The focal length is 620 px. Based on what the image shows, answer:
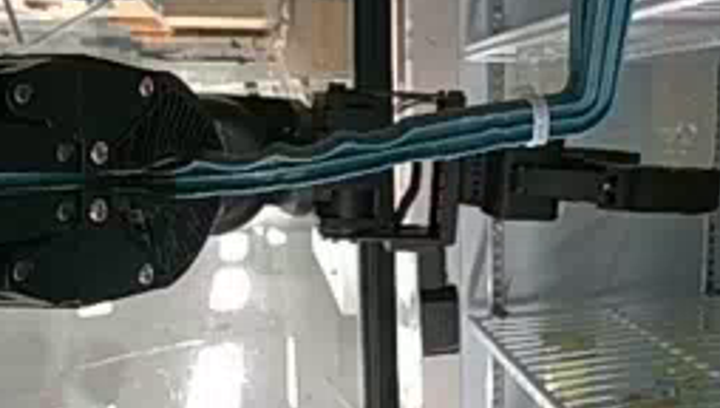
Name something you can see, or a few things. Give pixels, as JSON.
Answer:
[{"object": "teal handle", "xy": [435, 134]}]

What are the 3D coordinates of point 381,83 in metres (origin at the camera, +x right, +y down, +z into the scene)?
(0.023, -0.122, 0.616)

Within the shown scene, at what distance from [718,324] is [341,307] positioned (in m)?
0.399

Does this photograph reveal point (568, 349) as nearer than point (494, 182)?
No

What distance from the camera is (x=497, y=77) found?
0.642 m

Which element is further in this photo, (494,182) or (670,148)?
(670,148)

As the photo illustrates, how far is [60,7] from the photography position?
25.02 inches

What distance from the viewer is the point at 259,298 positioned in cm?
67.9

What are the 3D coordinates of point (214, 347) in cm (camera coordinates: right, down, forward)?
(-15.4, 15.3, 67.8)

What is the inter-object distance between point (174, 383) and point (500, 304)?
1.182 ft

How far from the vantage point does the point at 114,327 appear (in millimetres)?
659

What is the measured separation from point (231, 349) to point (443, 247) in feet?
1.177

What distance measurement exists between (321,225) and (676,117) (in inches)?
15.38

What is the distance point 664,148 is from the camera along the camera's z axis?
588mm

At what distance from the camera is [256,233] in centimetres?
67.2

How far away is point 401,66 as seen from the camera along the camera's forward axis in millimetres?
640

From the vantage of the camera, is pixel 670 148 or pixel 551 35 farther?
pixel 670 148

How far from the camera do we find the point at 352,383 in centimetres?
70.5
